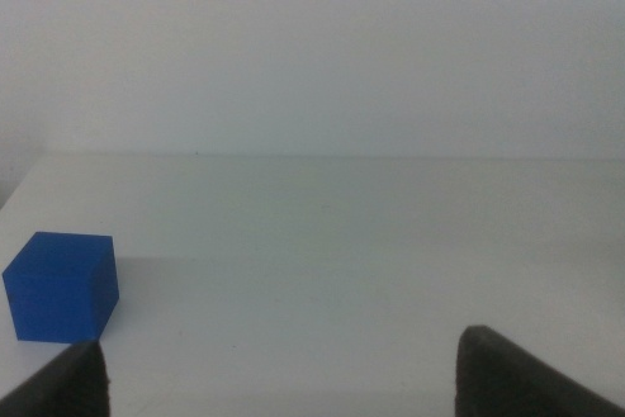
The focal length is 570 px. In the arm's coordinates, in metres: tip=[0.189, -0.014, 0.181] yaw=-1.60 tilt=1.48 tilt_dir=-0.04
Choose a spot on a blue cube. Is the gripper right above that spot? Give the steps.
Blue cube: pixel (58, 274)
Going straight down, the gripper lands: below the image
Gap right in the image: about -0.124 m
Gap up in the image: about 0.201 m
Image right, in the arm's axes = (cos(yaw), sin(yaw)) = (cos(-1.60), sin(-1.60)) = (-0.029, -1.000)
Image up, in the arm's axes = (-sin(yaw), cos(yaw)) = (1.000, -0.029)
Move = gap right * image right + gap up * image up = -0.124 * (-0.029, -1.000) + 0.201 * (1.000, -0.029) = (0.205, 0.118) m
New position = tip + move = (0.189, -0.014) + (0.205, 0.118) = (0.394, 0.104) m
Distance to move = sqrt(0.205^2 + 0.118^2) = 0.237 m
Lined up (within 0.02 m)? 0.237 >= 0.02, so no
